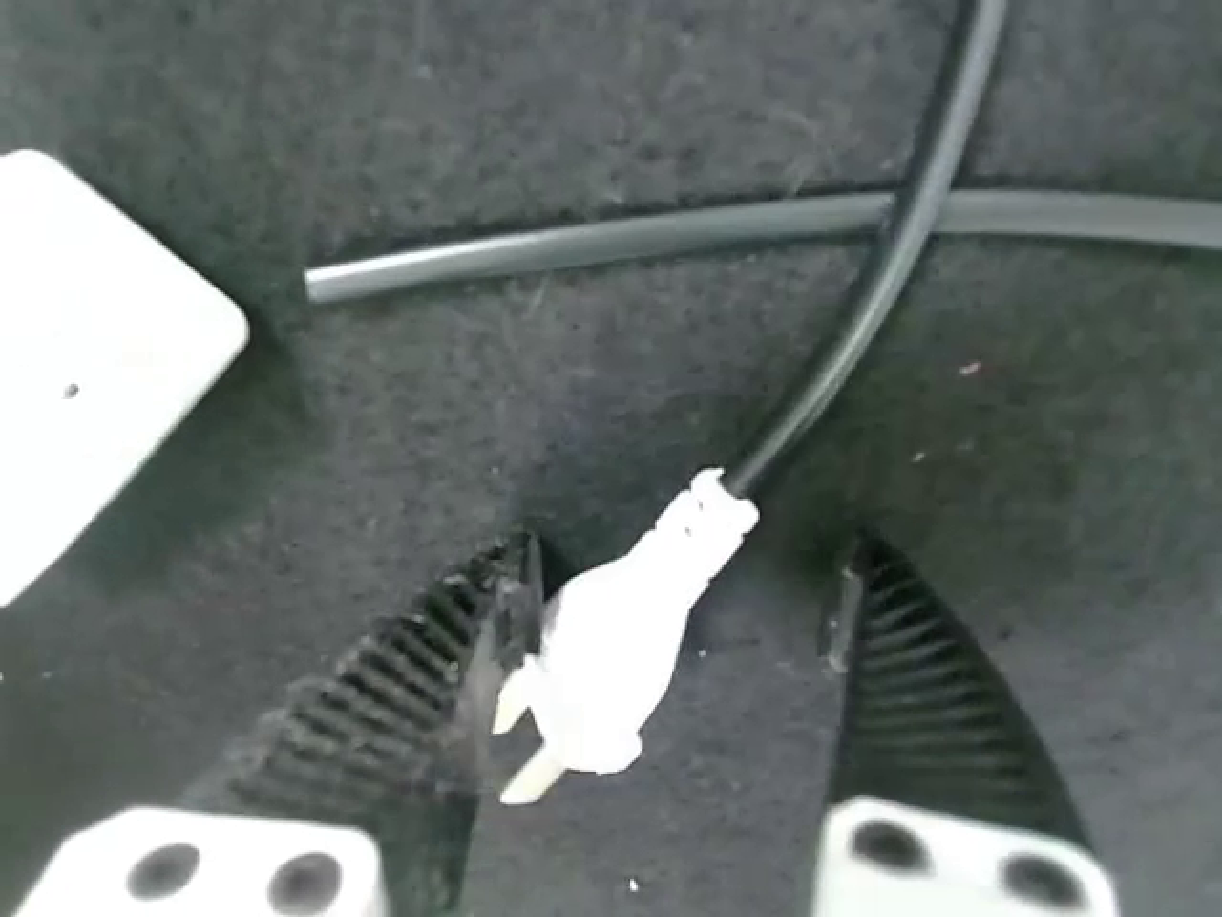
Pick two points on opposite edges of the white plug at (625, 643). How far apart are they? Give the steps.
Real span ≈ 1.9 cm
Opposite edges: (549, 605), (673, 668)
Apparent span = sqrt((673 - 549)^2 + (668 - 605)^2) = 139 px
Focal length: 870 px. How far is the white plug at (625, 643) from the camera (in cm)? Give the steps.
Distance from the camera = focal length * real span / apparent span = 870 * 1.9 / 139 = 11.9 cm
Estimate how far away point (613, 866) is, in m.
0.149
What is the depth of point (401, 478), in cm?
11.3
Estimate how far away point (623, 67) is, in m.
0.089
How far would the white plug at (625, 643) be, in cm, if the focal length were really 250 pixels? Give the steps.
Distance from the camera = focal length * real span / apparent span = 250 * 1.9 / 139 = 3.4 cm
